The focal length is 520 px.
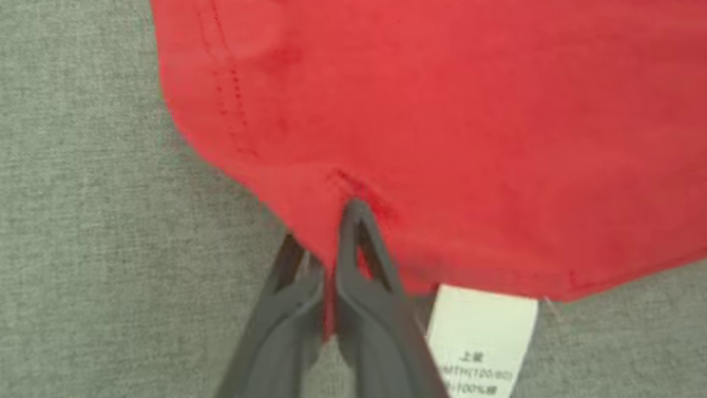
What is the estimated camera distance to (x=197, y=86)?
136 millimetres

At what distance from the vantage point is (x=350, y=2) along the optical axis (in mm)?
158

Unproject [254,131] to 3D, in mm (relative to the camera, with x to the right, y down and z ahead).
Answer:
(-27, -18, 136)

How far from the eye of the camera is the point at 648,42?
0.167 meters

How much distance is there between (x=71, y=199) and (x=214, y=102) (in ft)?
0.145

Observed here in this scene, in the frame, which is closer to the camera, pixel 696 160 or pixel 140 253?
pixel 140 253

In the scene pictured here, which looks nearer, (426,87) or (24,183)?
(24,183)

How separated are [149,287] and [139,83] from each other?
0.056 meters

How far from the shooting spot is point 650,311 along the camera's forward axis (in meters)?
0.143

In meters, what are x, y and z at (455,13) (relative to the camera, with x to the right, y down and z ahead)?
(0.032, -0.059, 0.162)

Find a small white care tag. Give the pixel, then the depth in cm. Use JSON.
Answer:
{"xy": [481, 345], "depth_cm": 12.8}

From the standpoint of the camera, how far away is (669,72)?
0.166 metres

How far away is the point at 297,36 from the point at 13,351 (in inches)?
4.34

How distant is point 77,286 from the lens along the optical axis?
123 mm

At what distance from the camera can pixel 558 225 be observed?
5.75 inches

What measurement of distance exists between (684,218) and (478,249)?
0.064 m

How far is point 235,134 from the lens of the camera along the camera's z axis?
5.21 inches
